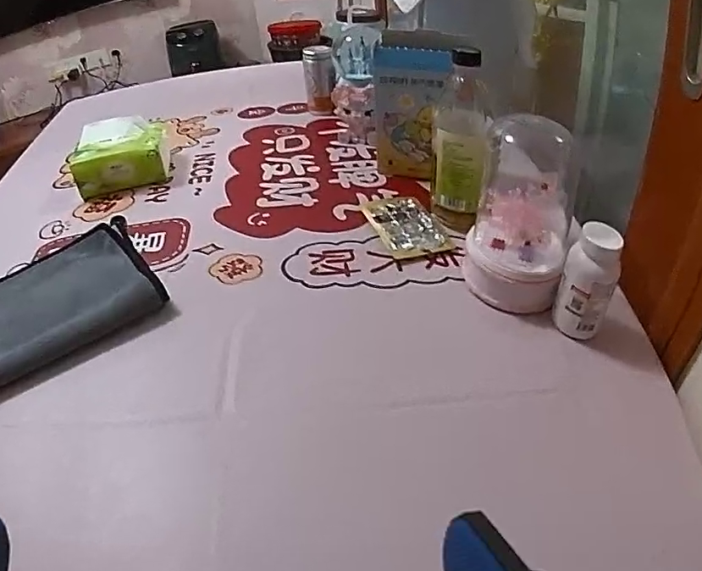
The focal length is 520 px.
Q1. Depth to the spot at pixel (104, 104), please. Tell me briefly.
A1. The depth of the spot at pixel (104, 104) is 1009 mm.

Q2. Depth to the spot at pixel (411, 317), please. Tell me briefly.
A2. The depth of the spot at pixel (411, 317) is 484 mm.

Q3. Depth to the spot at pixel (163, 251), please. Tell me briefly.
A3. The depth of the spot at pixel (163, 251) is 570 mm.

